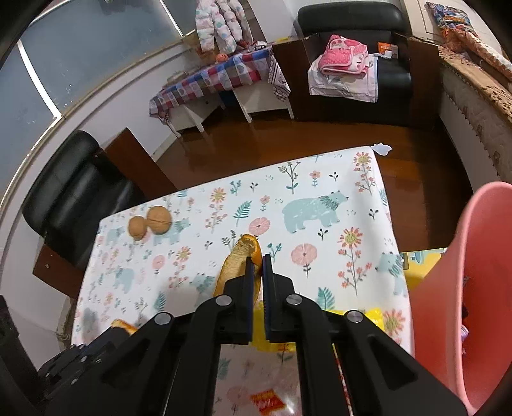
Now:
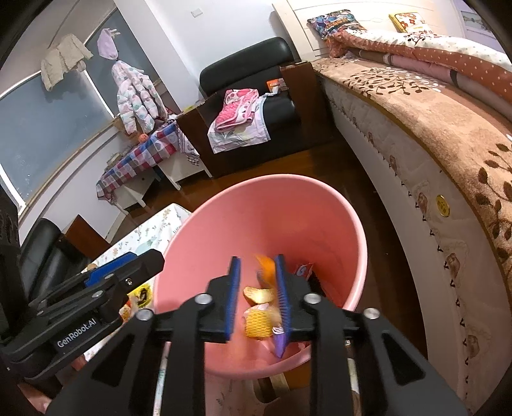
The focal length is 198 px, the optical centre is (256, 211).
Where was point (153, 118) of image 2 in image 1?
[235, 41]
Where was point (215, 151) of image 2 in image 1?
[312, 92]
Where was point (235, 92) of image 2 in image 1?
[343, 39]
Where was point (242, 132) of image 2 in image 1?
[351, 83]
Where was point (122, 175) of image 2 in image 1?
[185, 94]
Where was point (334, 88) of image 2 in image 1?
[461, 84]
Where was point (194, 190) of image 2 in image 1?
[266, 127]
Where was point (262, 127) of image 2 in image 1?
[374, 86]
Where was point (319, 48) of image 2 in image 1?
[433, 33]
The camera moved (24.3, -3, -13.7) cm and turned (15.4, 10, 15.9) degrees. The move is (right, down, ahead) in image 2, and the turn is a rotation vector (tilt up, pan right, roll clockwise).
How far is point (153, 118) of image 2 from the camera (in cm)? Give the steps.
Match in image 1: (235, 41)
Lens distortion: too large to triangulate
Estimated depth ≈ 141.8 cm
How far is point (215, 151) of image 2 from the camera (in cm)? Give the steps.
Match in image 1: (312, 92)
Lens distortion: too large to triangulate
Estimated depth ≈ 121.2 cm
